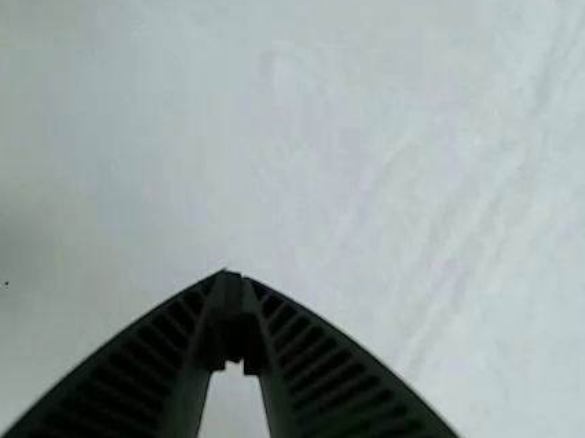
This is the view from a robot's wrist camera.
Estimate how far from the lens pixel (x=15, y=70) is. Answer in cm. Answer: Maybe 19.0cm.
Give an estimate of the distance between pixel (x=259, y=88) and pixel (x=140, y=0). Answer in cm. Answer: Close to 4.4cm.
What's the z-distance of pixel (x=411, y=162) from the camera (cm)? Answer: Its depth is about 19.9cm.
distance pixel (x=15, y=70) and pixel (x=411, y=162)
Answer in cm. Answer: Just about 12.8cm.
